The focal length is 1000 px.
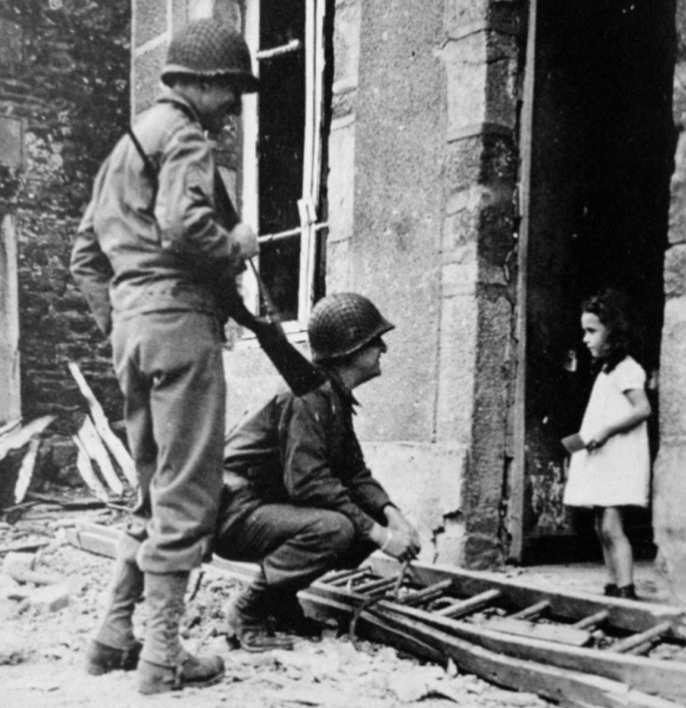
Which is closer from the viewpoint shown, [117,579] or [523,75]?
[117,579]

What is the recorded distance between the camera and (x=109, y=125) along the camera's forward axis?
8336 mm

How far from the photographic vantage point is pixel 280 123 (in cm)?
645

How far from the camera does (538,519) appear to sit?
5.02m

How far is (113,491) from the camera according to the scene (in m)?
7.70

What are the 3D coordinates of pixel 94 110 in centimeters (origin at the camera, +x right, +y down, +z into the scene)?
(-206, -201, 827)

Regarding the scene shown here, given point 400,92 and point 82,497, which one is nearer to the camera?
point 400,92

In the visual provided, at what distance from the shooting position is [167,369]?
3088 millimetres

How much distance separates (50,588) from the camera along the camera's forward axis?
472 cm

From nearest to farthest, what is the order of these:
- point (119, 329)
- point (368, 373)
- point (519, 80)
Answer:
1. point (119, 329)
2. point (368, 373)
3. point (519, 80)

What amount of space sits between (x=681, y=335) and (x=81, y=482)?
5528mm

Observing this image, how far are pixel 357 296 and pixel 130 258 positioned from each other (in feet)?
3.35

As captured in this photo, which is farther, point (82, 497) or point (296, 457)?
point (82, 497)

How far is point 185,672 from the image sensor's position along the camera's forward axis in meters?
3.13

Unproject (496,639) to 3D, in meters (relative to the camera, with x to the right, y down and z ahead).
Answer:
(0.52, 0.96, 3.37)

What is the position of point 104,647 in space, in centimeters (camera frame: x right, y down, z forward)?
(-79, 97, 332)

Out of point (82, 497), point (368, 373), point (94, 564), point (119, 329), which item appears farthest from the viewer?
point (82, 497)

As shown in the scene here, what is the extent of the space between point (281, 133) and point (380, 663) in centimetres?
388

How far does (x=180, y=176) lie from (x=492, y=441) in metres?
2.18

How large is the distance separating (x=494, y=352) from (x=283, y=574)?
5.11 feet

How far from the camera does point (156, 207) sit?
305cm

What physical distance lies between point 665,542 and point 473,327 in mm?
1285

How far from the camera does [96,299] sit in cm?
338
